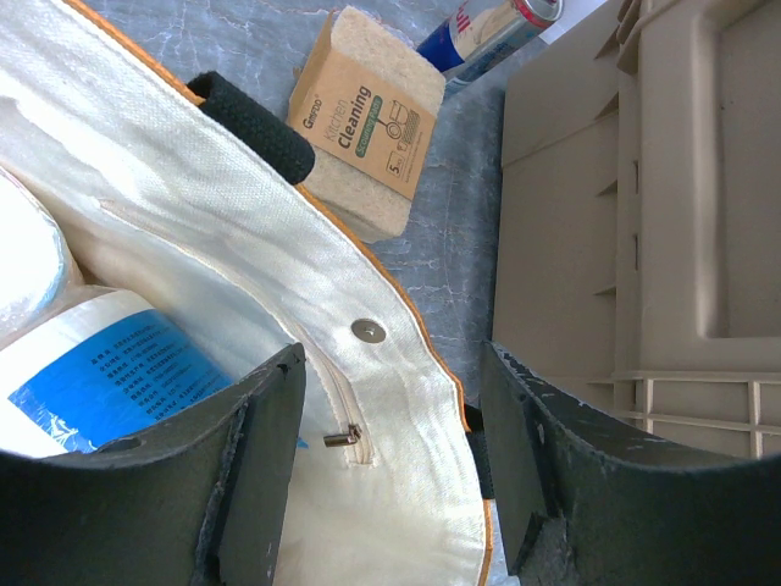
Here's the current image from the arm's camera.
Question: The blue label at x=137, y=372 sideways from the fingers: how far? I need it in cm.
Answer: 9.8 centimeters left

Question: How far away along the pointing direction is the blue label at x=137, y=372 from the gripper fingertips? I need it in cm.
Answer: About 1.4 centimeters

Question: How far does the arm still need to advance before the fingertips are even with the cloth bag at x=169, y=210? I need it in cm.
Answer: About 3.2 centimeters

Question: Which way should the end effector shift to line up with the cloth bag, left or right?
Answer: Left

